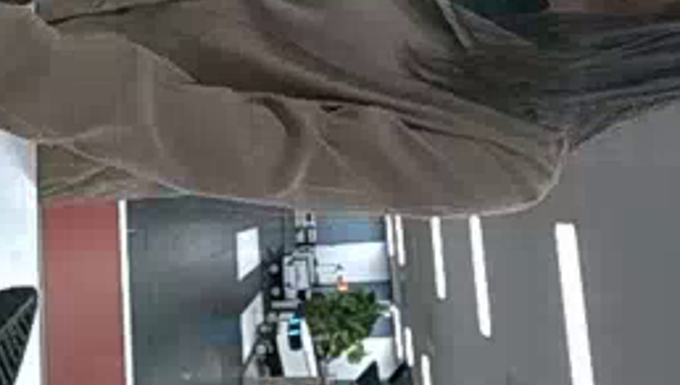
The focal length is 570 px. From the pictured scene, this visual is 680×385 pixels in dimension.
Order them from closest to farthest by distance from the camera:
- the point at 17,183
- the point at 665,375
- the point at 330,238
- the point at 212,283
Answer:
1. the point at 17,183
2. the point at 665,375
3. the point at 212,283
4. the point at 330,238

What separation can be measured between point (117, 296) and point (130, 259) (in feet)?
0.981

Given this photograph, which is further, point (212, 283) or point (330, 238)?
point (330, 238)

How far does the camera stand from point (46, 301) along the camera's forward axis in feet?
7.206

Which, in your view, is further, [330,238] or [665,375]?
[330,238]

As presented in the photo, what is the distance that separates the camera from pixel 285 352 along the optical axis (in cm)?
722.7

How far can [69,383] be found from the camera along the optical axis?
2.390 m

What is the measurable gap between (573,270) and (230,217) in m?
3.698

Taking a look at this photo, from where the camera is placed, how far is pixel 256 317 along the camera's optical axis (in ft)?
26.139

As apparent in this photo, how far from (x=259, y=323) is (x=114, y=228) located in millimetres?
5464

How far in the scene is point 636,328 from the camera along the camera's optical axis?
3.371m

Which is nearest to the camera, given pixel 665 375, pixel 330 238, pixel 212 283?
pixel 665 375

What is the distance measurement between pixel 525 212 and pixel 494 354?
2.098 m

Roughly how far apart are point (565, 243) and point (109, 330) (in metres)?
2.934

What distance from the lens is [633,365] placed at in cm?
344.1

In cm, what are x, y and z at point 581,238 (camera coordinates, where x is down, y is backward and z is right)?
(28.1, -391.9, 151.5)

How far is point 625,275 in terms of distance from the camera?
3.408 m

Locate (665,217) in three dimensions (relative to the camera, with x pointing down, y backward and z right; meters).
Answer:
(0.107, -2.957, 1.527)

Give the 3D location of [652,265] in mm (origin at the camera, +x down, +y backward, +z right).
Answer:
(351, -3133, 1545)

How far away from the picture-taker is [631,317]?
3401mm

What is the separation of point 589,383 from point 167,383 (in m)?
2.695

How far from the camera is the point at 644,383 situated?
3.335 metres
